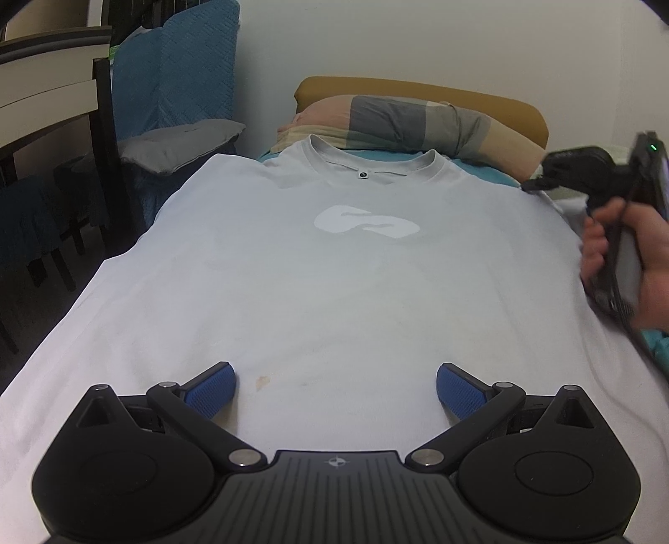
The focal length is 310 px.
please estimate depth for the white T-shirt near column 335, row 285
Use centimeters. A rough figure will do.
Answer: Close to 21 centimeters.
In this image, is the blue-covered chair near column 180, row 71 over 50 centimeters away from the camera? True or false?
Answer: true
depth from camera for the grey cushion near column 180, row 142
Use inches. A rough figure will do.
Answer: I'd say 27 inches.
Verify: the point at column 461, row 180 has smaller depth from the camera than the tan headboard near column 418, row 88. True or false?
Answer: true
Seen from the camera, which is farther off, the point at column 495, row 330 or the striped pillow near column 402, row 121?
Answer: My answer is the striped pillow near column 402, row 121.
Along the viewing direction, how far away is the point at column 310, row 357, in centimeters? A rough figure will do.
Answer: That's 16 centimeters.
